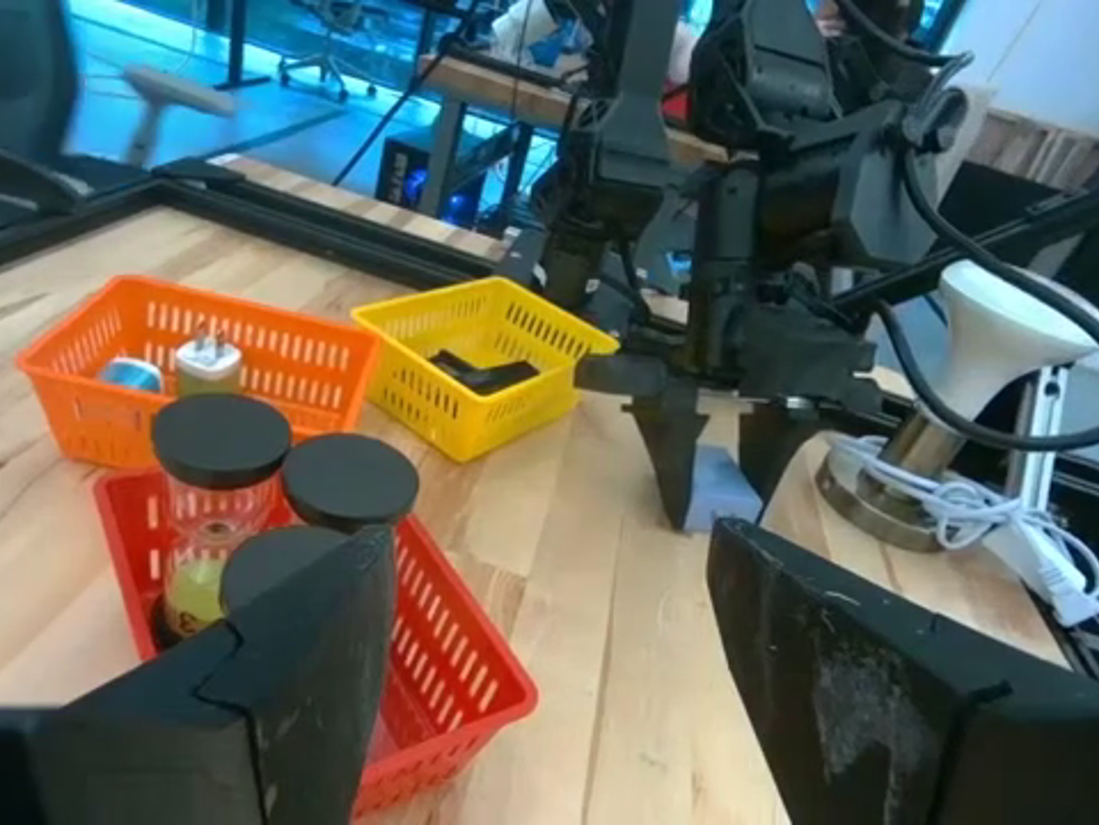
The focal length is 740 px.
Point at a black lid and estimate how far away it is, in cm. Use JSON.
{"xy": [223, 436], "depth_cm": 24.9}
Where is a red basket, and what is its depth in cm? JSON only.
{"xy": [461, 690], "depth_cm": 27.4}
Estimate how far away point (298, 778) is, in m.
0.067
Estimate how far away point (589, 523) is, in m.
0.427
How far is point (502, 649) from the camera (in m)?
0.260
